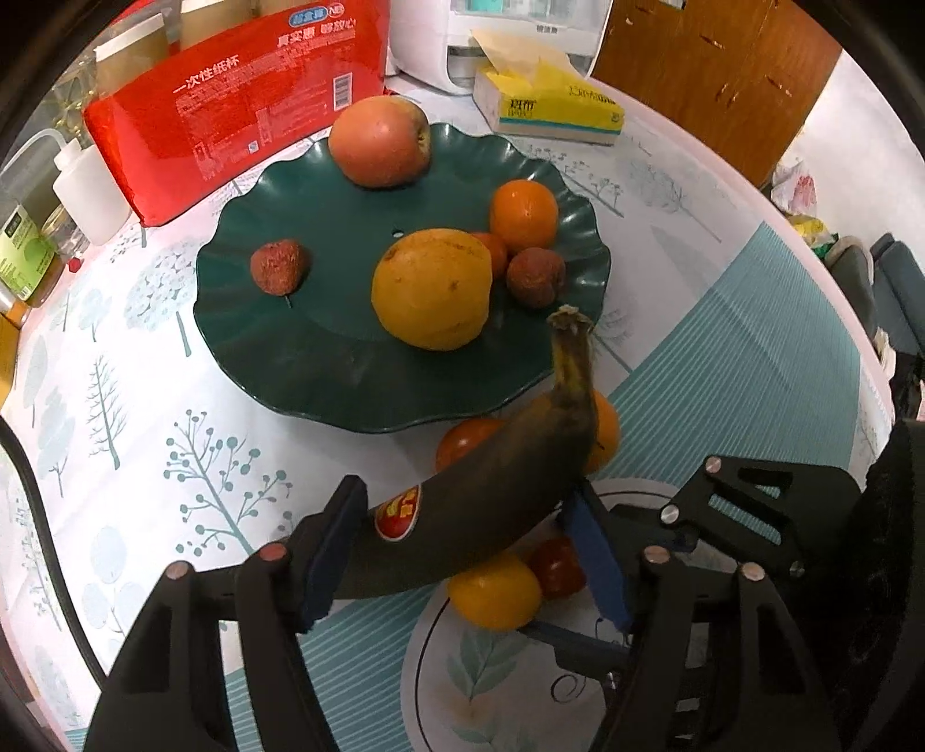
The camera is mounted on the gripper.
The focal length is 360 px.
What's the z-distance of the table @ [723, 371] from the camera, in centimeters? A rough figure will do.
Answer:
Its depth is about 19 cm.
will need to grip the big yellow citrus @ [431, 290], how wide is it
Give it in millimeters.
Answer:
Close to 50 mm.
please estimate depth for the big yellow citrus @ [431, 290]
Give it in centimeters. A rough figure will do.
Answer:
I'd say 13 cm.
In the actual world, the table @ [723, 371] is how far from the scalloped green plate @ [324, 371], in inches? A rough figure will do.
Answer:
Straight line: 10 in.
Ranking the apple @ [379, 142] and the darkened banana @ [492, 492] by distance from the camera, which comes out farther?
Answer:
The apple.
